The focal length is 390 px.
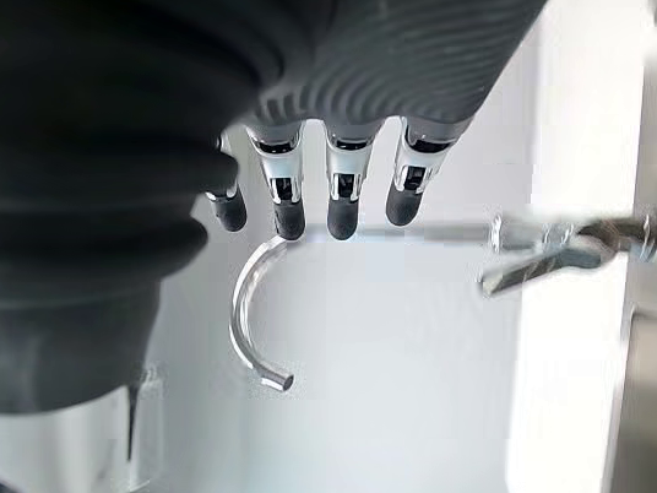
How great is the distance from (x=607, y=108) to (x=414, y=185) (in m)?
0.522

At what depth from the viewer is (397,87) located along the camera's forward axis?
83 mm

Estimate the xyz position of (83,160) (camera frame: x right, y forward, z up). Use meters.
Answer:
(-0.030, 0.047, 0.011)

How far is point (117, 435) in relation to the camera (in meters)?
0.060

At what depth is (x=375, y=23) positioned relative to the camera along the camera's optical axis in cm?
6.8

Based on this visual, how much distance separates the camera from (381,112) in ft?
0.297

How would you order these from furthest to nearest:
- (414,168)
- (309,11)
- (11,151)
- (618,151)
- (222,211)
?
(618,151) → (222,211) → (414,168) → (309,11) → (11,151)

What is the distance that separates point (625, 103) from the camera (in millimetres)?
476

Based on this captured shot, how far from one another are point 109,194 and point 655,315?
17.51 inches

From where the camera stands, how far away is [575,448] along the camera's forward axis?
1.684 feet

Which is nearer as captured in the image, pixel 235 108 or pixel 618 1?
pixel 235 108

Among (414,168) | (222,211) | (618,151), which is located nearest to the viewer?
(414,168)

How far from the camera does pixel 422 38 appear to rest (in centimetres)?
7.2

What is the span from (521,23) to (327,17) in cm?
3.5

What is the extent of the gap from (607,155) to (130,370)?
61.8 centimetres

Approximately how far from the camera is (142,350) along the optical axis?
0.206ft

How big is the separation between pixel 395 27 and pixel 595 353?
1.808ft

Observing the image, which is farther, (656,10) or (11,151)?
(656,10)

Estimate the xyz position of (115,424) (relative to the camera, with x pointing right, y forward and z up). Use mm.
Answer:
(-35, 60, -29)

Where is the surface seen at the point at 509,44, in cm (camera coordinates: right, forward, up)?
(3.4, 7.8, 3.7)

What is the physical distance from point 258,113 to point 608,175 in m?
0.557

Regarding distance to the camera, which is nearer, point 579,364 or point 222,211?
point 222,211

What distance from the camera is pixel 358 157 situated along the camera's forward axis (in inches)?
5.44
